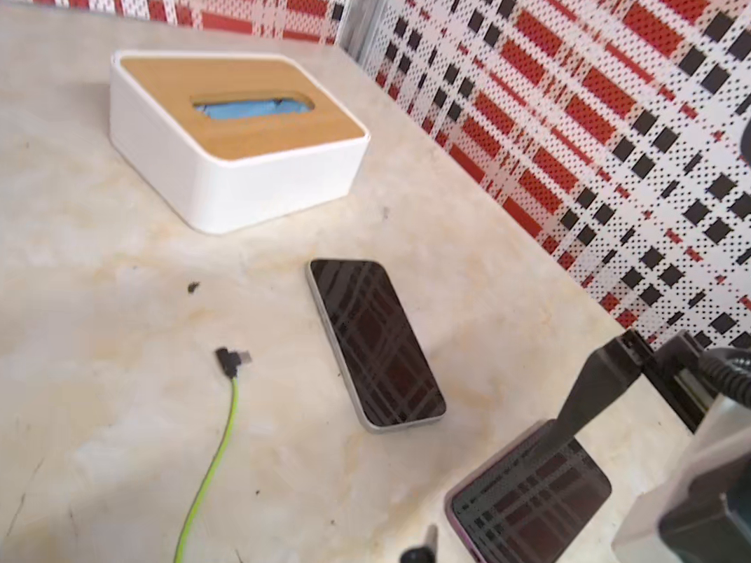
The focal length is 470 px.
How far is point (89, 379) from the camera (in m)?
0.254
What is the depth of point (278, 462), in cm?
27.5
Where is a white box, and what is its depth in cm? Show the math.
Location: (236, 189)
Opposite edges: (112, 141), (367, 144)
Span in the image = √((367 − 112)² + (144 − 141)²) = 255 px
Real span ≈ 20.0 cm
Depth = focal length × real span ÷ span in the image = 470 × 20.0 ÷ 255 = 36.9 cm
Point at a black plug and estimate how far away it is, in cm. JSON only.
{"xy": [232, 358], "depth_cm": 29.8}
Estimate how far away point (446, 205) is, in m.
0.559
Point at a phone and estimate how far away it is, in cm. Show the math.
Location: (381, 358)
Opposite edges: (339, 259), (409, 426)
Span in the image = √((409 − 339)² + (426 − 259)²) = 181 px
Real span ≈ 14.5 cm
Depth = focal length × real span ÷ span in the image = 470 × 14.5 ÷ 181 = 37.7 cm
